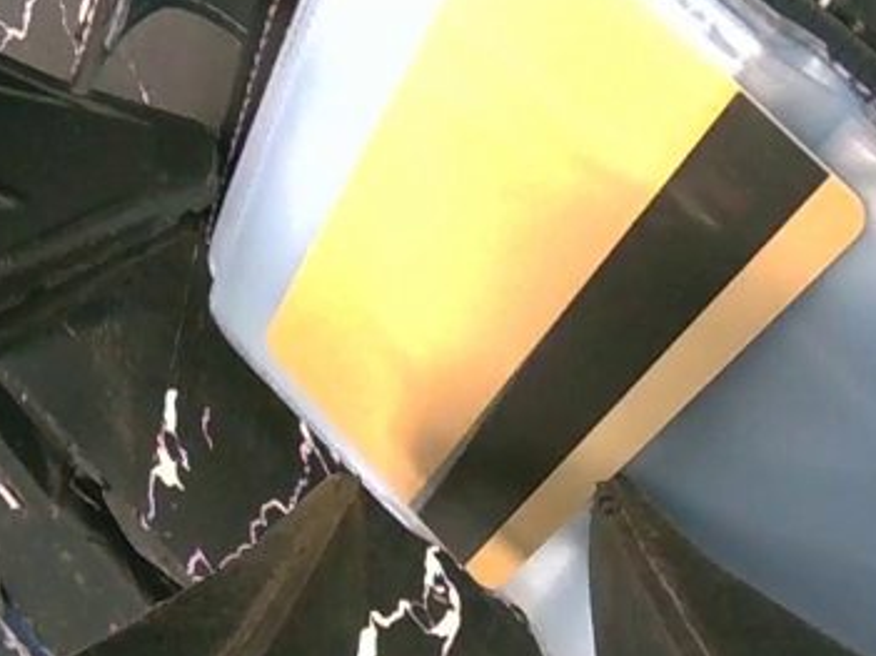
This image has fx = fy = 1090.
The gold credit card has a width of 5.5 centimeters.
